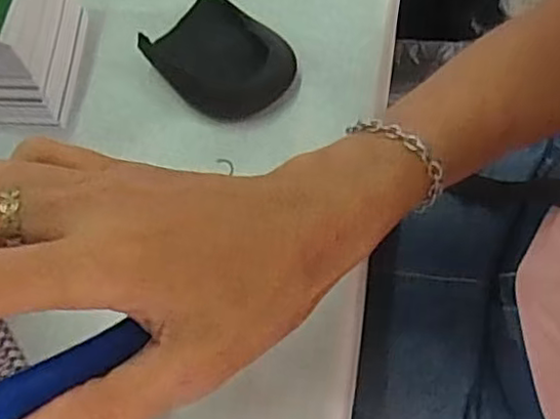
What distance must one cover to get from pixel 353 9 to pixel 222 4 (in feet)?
0.283

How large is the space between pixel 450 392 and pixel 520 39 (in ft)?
1.002

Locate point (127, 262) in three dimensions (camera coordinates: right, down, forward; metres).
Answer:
(-0.045, 0.015, 0.212)

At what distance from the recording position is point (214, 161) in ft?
1.383

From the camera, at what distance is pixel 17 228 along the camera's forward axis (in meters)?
0.216

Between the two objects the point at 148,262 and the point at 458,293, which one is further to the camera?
the point at 458,293

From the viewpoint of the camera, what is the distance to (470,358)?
0.524 metres

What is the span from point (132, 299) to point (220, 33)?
0.242 meters

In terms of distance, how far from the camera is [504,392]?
1.663 feet

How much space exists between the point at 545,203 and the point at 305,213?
11.30 inches

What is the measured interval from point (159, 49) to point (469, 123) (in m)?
0.210

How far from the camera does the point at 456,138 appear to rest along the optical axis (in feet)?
0.963

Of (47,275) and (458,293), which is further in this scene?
(458,293)

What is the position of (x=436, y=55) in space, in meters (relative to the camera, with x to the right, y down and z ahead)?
(0.217, -0.213, 0.921)

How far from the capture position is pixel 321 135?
419 mm

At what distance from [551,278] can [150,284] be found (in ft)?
1.008

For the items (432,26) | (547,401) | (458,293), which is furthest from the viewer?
(432,26)

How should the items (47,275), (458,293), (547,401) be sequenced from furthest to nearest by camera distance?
(458,293) > (547,401) > (47,275)

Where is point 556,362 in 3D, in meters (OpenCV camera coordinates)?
(0.172, 0.094, 0.426)

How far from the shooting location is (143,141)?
432 mm

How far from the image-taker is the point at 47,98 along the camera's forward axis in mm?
412

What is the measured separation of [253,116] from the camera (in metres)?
0.421

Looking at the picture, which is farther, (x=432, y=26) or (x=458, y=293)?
(x=432, y=26)
